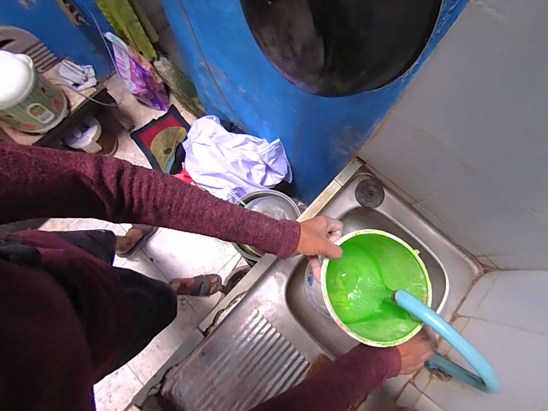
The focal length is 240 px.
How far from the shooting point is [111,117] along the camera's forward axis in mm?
1581

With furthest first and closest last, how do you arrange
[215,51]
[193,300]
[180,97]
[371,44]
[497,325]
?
1. [180,97]
2. [193,300]
3. [215,51]
4. [497,325]
5. [371,44]

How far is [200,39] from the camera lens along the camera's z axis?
2.611 feet

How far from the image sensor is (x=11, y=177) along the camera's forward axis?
21.7 cm

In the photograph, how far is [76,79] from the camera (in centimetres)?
124.8

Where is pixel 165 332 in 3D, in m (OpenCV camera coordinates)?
(-0.570, 0.668, 1.277)

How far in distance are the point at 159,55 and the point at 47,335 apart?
1765mm

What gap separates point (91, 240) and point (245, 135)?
704 mm

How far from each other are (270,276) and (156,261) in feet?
3.33

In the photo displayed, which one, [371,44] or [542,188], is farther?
[542,188]

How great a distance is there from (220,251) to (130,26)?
4.500ft

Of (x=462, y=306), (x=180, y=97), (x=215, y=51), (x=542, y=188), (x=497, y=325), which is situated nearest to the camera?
(x=542, y=188)

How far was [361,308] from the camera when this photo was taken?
53.6cm

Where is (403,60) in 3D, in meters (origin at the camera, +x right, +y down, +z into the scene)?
(0.186, -0.210, 0.351)

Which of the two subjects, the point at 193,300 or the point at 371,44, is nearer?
the point at 371,44

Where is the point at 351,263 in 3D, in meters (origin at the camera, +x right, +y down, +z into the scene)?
(0.182, 0.138, 0.574)

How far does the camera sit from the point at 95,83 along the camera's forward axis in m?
1.27

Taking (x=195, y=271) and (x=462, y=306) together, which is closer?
(x=462, y=306)

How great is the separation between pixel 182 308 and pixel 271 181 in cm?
82.3

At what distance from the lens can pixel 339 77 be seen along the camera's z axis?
1.332 feet

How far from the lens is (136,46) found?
1.50 m

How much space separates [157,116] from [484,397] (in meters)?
1.92

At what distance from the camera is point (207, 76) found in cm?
101.8
